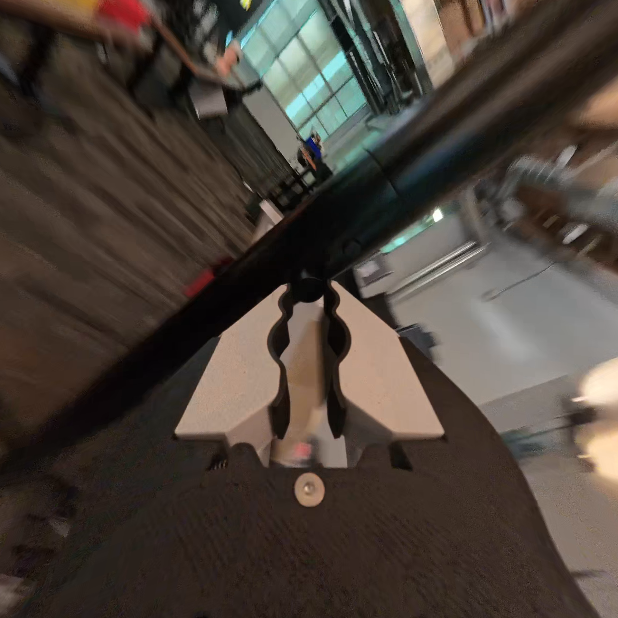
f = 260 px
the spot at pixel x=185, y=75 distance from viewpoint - 3.27 m
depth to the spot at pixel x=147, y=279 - 1.61 m
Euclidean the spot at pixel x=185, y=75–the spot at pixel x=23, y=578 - 4.55 m
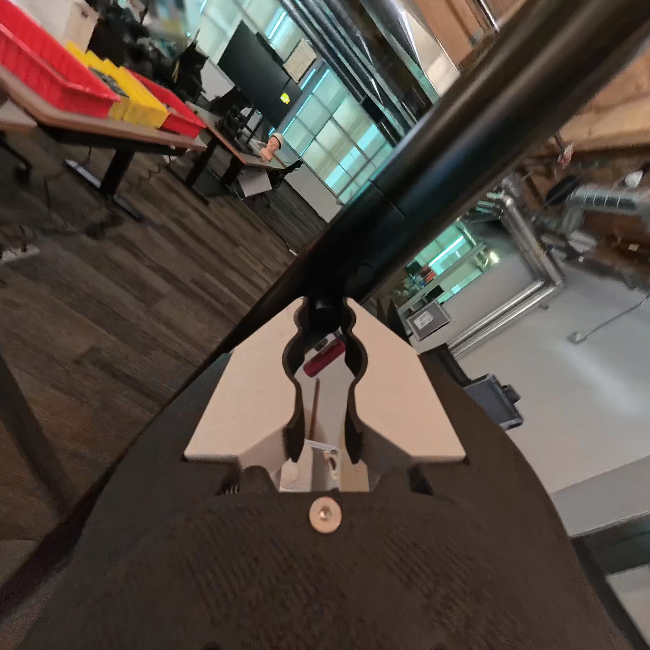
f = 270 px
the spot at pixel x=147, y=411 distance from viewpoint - 1.27 m
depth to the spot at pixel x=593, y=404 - 2.83 m
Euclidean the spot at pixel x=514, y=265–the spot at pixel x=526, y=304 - 0.67 m
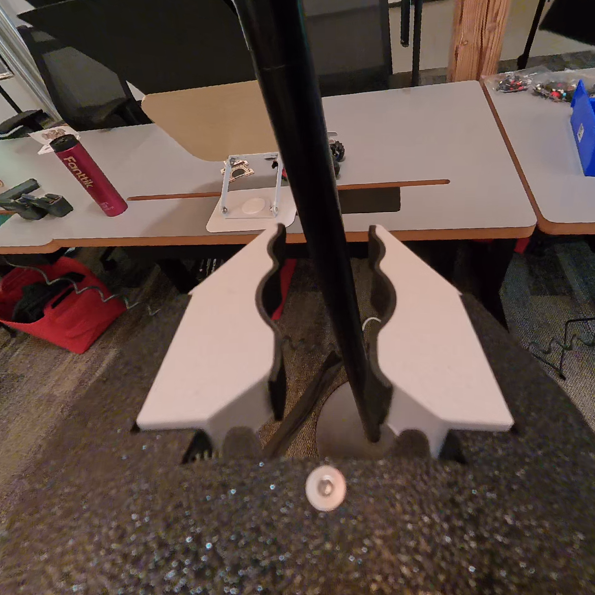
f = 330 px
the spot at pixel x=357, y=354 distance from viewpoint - 0.62 m
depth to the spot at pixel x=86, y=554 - 0.05 m
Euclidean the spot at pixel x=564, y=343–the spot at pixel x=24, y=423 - 2.15 m
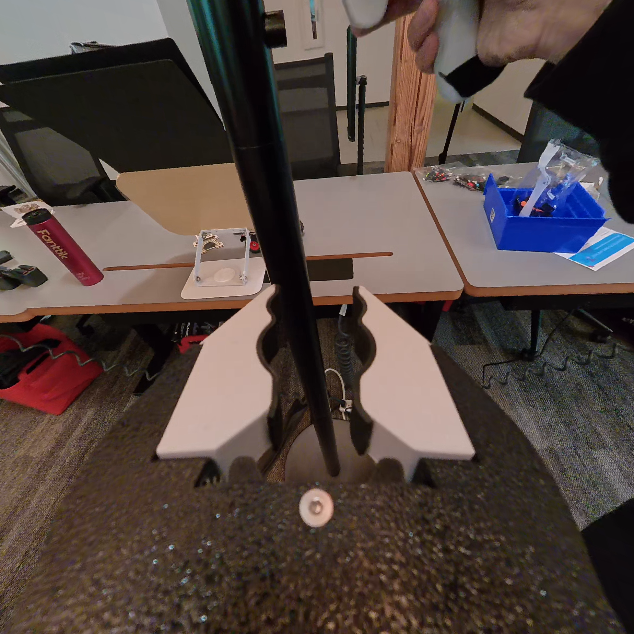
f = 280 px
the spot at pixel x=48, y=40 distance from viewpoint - 2.65 m
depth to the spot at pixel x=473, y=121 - 4.04 m
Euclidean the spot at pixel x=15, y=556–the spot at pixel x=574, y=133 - 2.64 m
